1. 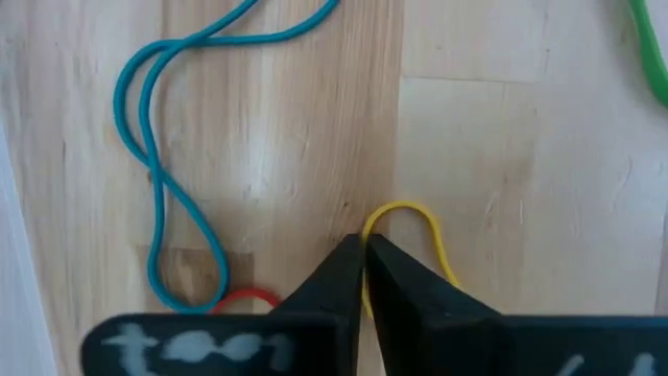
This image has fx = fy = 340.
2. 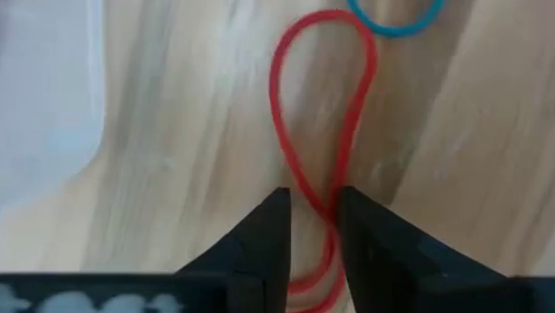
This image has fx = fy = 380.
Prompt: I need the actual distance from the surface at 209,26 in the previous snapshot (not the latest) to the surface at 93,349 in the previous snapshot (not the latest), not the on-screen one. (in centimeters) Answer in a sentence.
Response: They're about 9.8 cm apart.

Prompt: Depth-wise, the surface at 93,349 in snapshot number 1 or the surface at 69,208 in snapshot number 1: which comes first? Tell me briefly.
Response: Going with the surface at 93,349 in snapshot number 1.

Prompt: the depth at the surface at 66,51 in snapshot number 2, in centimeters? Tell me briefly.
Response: 11.5 cm.

